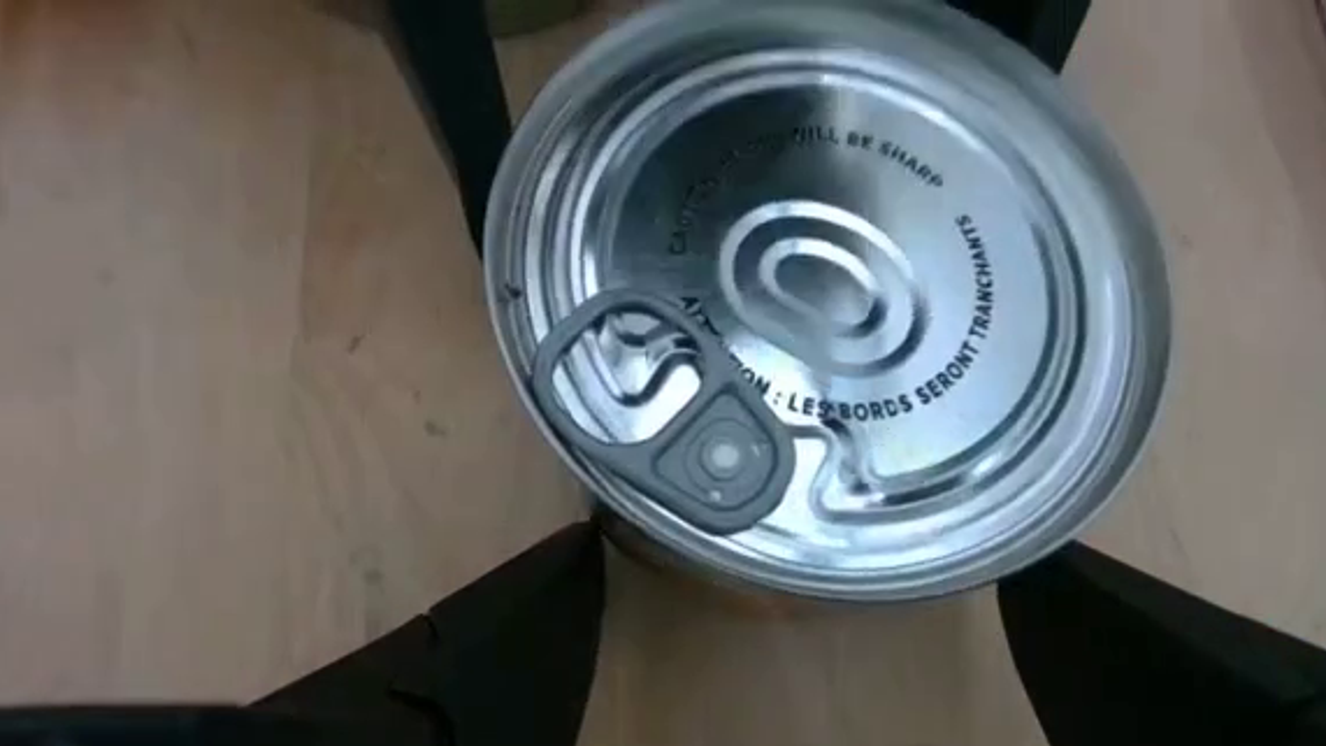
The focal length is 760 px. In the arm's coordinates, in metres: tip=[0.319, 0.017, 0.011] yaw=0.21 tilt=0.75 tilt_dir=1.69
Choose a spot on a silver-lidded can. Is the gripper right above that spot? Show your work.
Silver-lidded can: at (820, 170)
Where the gripper would land: (796, 553)
Error right in the picture ~ 0.000 m
Error up in the picture ~ 0.041 m
Picture right, in the arm's axes = (cos(yaw), sin(yaw)) = (cos(0.21), sin(0.21)) = (0.978, 0.208)
Picture up, in the arm's axes = (-sin(yaw), cos(yaw)) = (-0.208, 0.978)
Move = error right * picture right + error up * picture up = 0.000 * (0.978, 0.208) + 0.041 * (-0.208, 0.978) = (-0.009, 0.040) m
Target = tip + move = (0.319, 0.017) + (-0.009, 0.040) = (0.310, 0.057) m
Distance to move = sqrt((-0.009)**2 + 0.040**2) = 0.041 m
Lined up (within 0.02 m)? 0.041 >= 0.02, so no
